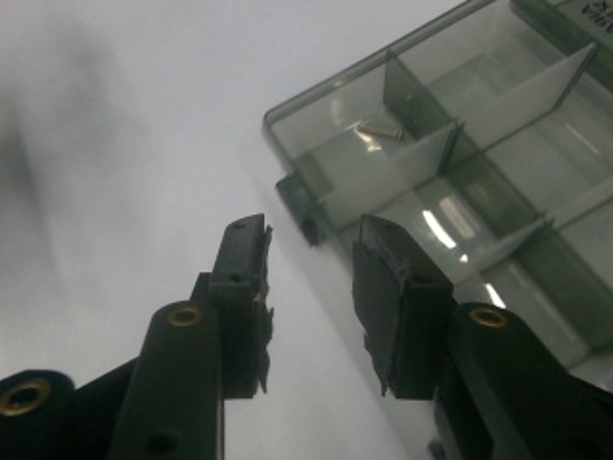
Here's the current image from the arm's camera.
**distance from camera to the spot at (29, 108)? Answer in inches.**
I'd estimate 10.3 inches.

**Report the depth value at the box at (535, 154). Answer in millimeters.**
The box at (535, 154) sits about 203 millimeters away.

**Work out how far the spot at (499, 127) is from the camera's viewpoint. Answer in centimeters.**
The depth is 19.4 centimeters.

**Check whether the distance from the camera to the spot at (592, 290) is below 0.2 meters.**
Yes

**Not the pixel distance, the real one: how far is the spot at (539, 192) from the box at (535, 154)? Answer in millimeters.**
Roughly 19 millimeters in a straight line.

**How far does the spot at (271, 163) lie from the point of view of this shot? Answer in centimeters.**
Roughly 22.1 centimeters from the viewpoint.

